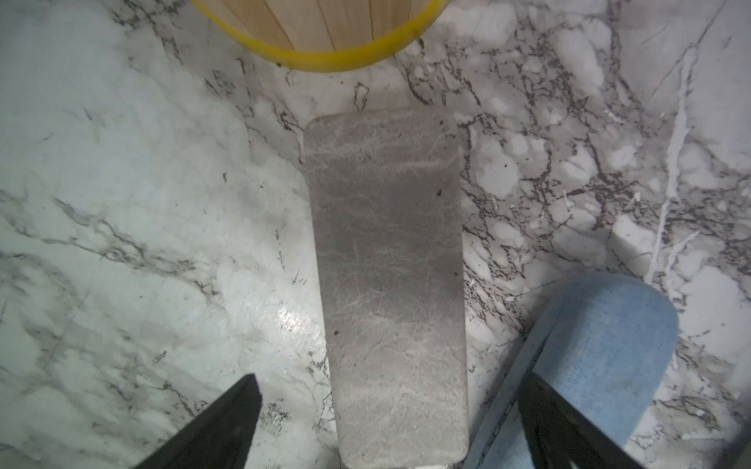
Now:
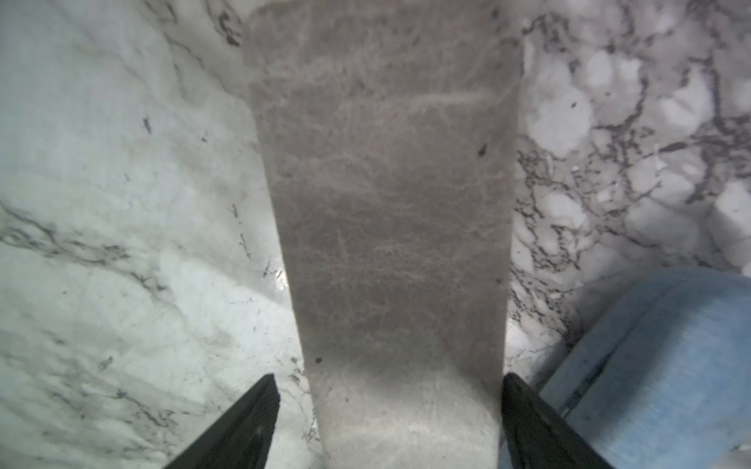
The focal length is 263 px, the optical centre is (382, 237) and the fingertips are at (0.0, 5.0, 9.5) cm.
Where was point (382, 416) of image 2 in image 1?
[380, 379]
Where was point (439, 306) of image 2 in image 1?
[418, 291]
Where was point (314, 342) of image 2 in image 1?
[333, 319]
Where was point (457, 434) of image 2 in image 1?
[436, 395]
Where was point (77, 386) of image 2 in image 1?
[132, 378]
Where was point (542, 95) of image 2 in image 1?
[484, 159]
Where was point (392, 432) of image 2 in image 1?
[387, 393]
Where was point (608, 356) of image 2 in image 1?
[545, 339]
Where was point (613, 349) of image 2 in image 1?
[548, 333]
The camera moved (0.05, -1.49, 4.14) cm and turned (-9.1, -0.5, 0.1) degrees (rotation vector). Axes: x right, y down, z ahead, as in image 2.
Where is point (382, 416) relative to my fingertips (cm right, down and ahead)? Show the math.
In image 1: (380, 379)
Lens distortion: small
Corrected for the turn = (380, 379) rotated by (9.1, 0.5, -0.1) degrees = (383, 329)
Shift in y = 329 - 416 = -87 px
Pixels from centre = 329 - 237 = 92 px
Depth = (focal length × move down - pixels from centre × move ahead) / shift = (263 × (-1.49) - 92 × 4.14) / (-87) = (-391.87 - 380.88) / (-87) = -772.75 / (-87) = 8.9 cm
Right of the camera ≈ 0.0 cm
Down from the camera ≈ 5.7 cm
Offset = (right, down, depth) - fingertips = (0.0, 5.7, 8.9) - (0.0, 5.0, 9.5) = (0.0, 0.7, -0.6) cm
Is that point where the fingertips would close? yes
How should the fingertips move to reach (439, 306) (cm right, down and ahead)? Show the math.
In image 1: (418, 291)
Lens distortion: small
Corrected for the turn = (418, 291) rotated by (9.1, 0.5, -0.1) degrees = (420, 248)
Shift in y = 248 - 306 = -58 px
Pixels from centre = 248 - 237 = 11 px
Depth = (focal length × move down - pixels from centre × move ahead) / shift = (263 × (-1.49) - 11 × 4.14) / (-58) = (-391.87 - 45.54) / (-58) = -437.41 / (-58) = 7.5 cm
Right of the camera ≈ 1.6 cm
Down from the camera ≈ 1.8 cm
Offset = (right, down, depth) - fingertips = (1.6, 1.8, 7.5) - (0.0, 5.0, 9.5) = (1.6, -3.2, -2.0) cm
Is that point where the fingertips would close? no
